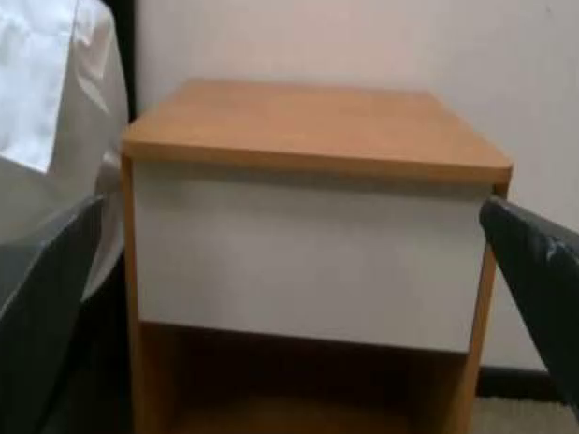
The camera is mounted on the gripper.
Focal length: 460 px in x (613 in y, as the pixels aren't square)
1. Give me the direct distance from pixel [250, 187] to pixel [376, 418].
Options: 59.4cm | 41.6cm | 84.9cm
41.6cm
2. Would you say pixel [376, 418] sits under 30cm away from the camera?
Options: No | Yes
No
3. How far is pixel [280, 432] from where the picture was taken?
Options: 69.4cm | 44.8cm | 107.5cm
69.4cm
